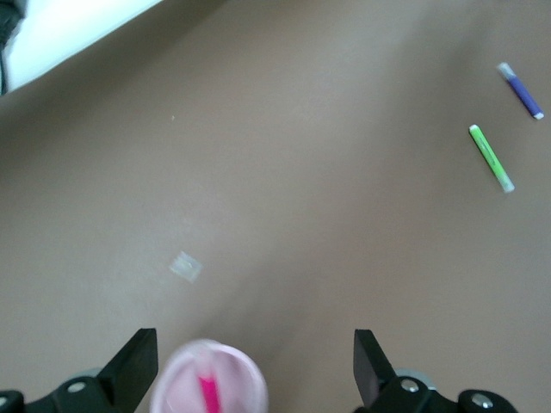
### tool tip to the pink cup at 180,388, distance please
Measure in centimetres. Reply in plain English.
Straight-line range from the fingertips to the pink cup at 180,388: 19.9 cm.

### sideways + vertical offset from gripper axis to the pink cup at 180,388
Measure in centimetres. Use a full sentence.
To line the gripper up with the pink cup at 180,388 in its own frame, it should move 8.2 cm left and 11.8 cm down.

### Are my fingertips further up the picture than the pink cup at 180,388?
Yes.

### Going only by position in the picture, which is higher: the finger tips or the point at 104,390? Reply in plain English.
In the picture, the finger tips appear higher than the point at 104,390.

